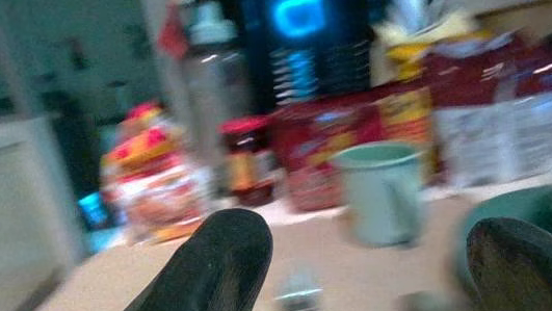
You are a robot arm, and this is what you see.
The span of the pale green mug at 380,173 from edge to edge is 6.6 cm.
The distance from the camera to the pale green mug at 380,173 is 35.7 cm.
